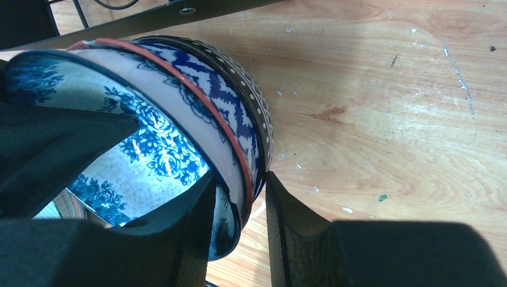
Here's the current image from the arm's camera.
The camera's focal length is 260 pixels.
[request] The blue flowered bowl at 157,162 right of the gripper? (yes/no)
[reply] no
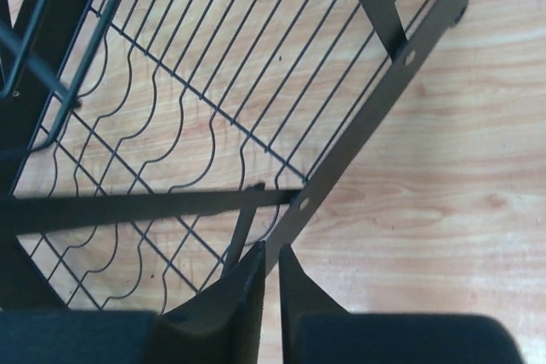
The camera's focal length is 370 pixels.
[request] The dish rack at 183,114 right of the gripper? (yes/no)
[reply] no
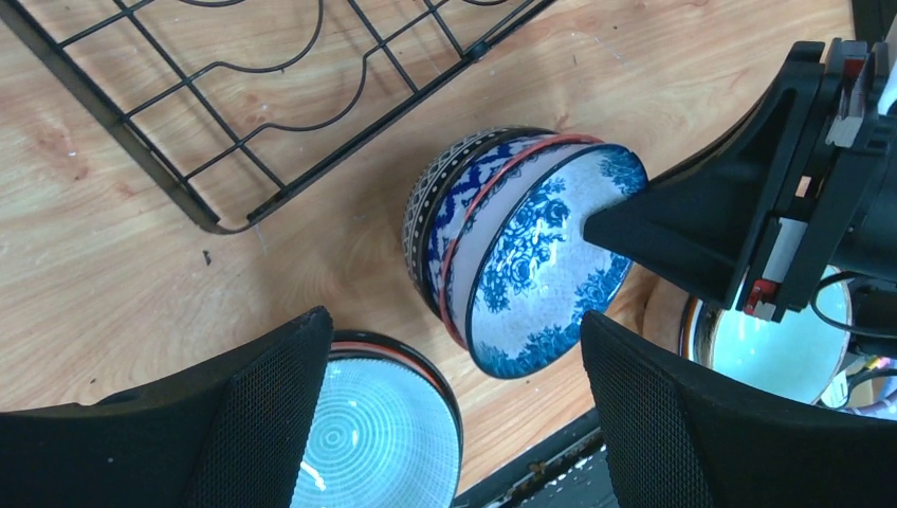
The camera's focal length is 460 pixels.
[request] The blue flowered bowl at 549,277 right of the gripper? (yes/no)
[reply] yes
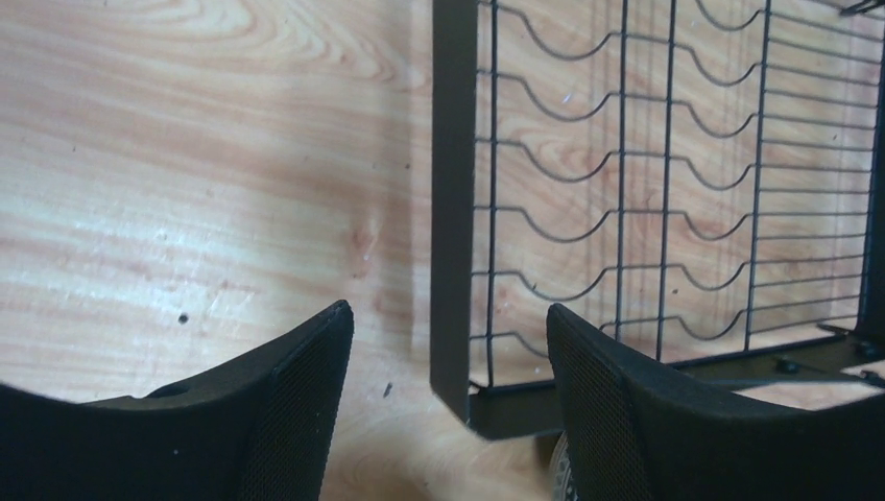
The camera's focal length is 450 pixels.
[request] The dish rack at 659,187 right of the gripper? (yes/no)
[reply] yes
